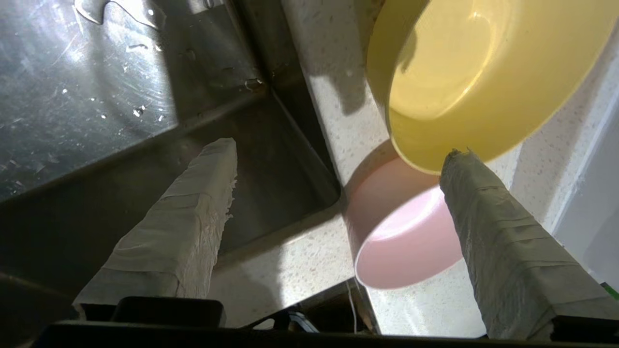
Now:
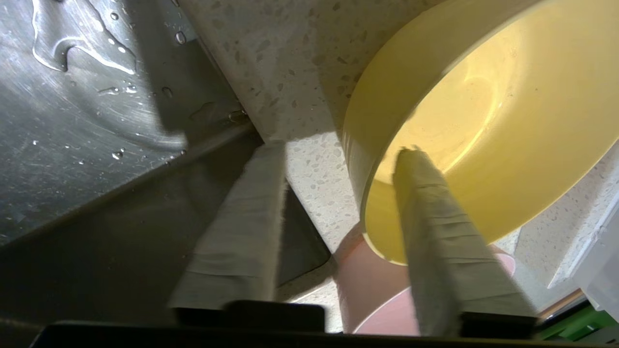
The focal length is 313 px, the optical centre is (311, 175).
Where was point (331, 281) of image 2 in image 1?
[340, 217]
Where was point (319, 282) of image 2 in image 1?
[327, 220]
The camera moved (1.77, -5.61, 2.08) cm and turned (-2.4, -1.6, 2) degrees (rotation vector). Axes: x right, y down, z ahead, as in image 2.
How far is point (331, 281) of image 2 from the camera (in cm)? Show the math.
In image 1: (340, 217)
Lens distortion: small
Corrected for the turn = (340, 217) rotated by (2.4, 1.6, -2) degrees = (350, 203)
Disparity in y = 203 - 281 = -78 px
Pixels from centre = 203 - 175 = 28 px
Depth = (focal length × move down - pixels from centre × move ahead) / disparity = (313 × (-5.61) - 28 × 2.08) / (-78) = (-1755.93 - 58.24) / (-78) = -1814.17 / (-78) = 23.3 cm
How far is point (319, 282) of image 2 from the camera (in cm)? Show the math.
In image 1: (327, 220)
Lens distortion: small
Corrected for the turn = (327, 220) rotated by (2.4, 1.6, -2) degrees = (337, 206)
Disparity in y = 206 - 282 = -76 px
Pixels from centre = 206 - 175 = 31 px
Depth = (focal length × move down - pixels from centre × move ahead) / disparity = (313 × (-5.61) - 31 × 2.08) / (-76) = (-1755.93 - 64.48) / (-76) = -1820.41 / (-76) = 24.0 cm
